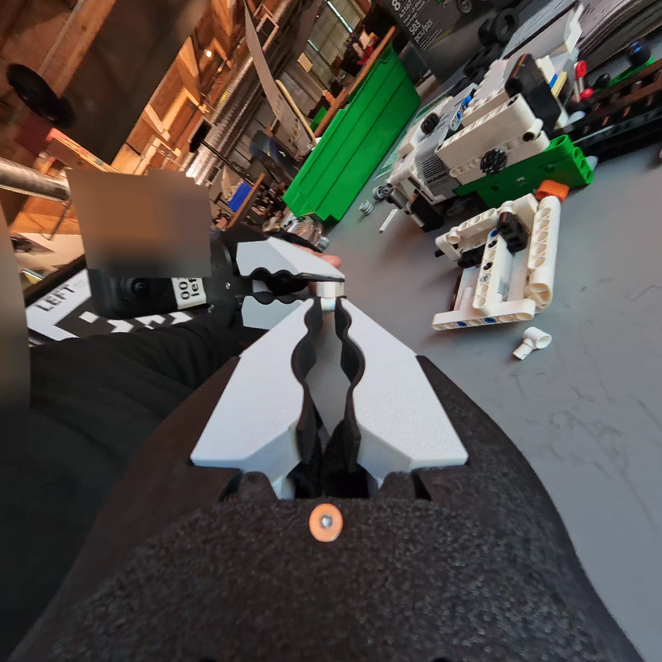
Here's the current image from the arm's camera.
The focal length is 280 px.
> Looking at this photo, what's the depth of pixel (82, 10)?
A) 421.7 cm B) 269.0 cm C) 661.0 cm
B
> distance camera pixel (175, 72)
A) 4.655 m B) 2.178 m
A
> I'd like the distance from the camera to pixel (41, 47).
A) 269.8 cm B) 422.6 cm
A
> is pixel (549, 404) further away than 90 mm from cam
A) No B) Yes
B
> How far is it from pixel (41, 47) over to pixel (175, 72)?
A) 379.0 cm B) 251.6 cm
B
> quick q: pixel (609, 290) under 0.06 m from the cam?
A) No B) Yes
A
